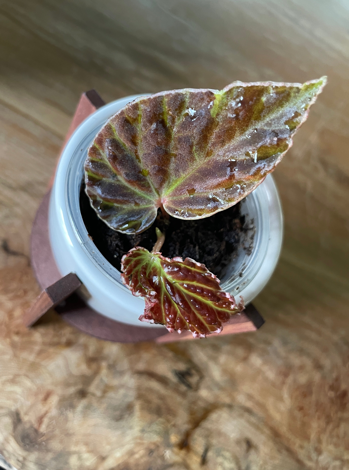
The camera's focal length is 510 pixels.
Looking at point (148, 370) and the white ceramic pot, the one further back is point (148, 370).
Comparing the potted plant @ (178, 194) and point (325, 381), the smaller distance from the camera belongs to the potted plant @ (178, 194).
The large begonia leaf @ (192, 150) has a depth from the camera of 171 mm.
The distance between the lens and point (23, 388) is 243 mm.
